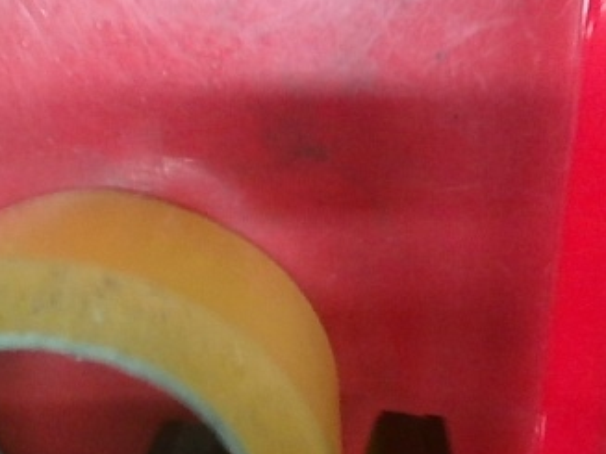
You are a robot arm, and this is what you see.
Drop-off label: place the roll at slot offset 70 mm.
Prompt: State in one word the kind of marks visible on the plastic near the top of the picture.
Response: Scratches

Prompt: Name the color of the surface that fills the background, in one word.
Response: Red

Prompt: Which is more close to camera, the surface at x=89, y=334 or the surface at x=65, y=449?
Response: the surface at x=89, y=334

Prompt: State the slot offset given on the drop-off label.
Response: The slot offset is 70 mm.

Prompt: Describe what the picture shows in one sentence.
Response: A blurry close-up shows part of a yellowish roll of tape on a scuffed red plastic surface, with dark shapes at the bottom edge.

